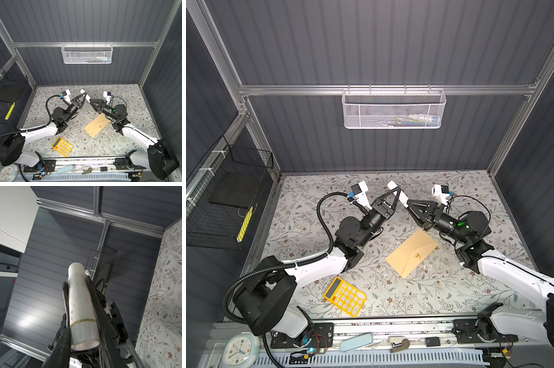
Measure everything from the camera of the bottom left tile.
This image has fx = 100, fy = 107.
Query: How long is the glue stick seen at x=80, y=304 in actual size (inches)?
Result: about 3.5 in
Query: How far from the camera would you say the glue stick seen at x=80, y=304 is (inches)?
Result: about 3.7 in
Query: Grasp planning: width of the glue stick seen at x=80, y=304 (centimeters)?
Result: about 2.4 cm
